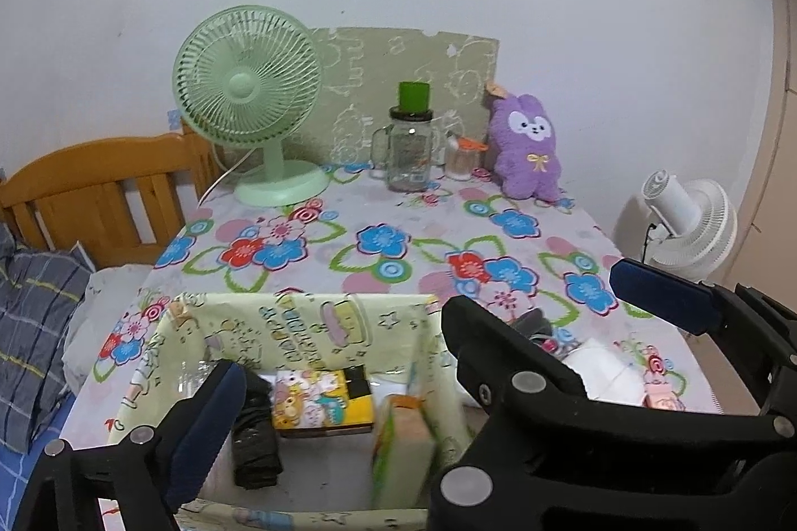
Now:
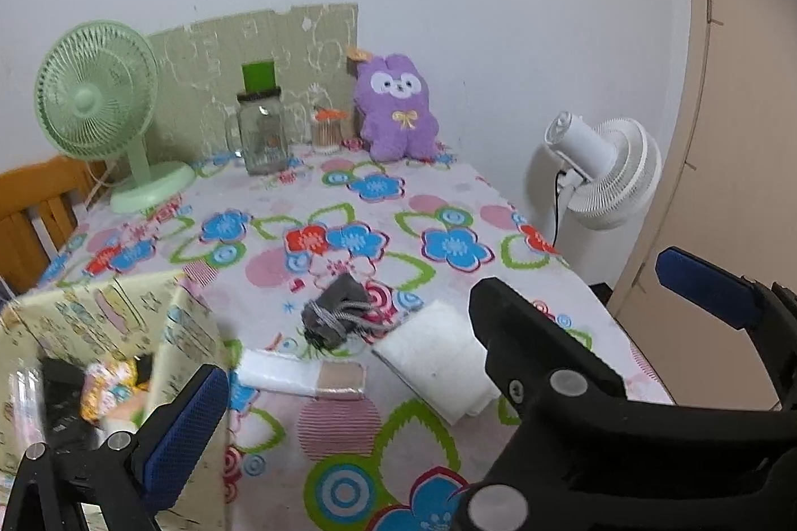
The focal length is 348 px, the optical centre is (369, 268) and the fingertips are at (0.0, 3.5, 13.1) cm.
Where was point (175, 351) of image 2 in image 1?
[455, 373]
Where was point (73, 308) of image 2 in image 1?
[283, 316]
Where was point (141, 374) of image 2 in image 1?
[354, 387]
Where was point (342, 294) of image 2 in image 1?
[539, 328]
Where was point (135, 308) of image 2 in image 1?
[367, 324]
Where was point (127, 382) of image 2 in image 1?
[336, 394]
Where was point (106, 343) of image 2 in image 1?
[308, 352]
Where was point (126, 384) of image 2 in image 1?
[334, 395]
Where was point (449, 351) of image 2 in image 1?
[604, 382]
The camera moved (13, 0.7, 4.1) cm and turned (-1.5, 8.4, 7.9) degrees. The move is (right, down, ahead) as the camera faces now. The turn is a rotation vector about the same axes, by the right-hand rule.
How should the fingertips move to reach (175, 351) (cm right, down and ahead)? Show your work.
In image 1: (455, 373)
Lens distortion: too large to triangulate
Depth by eye ≈ 15.7 cm
Right of the camera ≈ -10.1 cm
Down from the camera ≈ 4.3 cm
From the fingertips = (right, down, depth) - fingertips = (-10.1, 4.3, 15.7) - (0.0, 3.5, 13.1) = (-10.1, 0.8, 2.6) cm
Would the fingertips close on that exact spot? no
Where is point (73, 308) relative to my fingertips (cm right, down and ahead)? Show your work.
In image 1: (283, 316)
Lens distortion: too large to triangulate
Depth by eye ≈ 18.6 cm
Right of the camera ≈ -22.0 cm
Down from the camera ≈ 3.0 cm
From the fingertips = (right, down, depth) - fingertips = (-22.0, 3.0, 18.6) - (0.0, 3.5, 13.1) = (-22.0, -0.5, 5.5) cm
Would the fingertips close on that exact spot? no
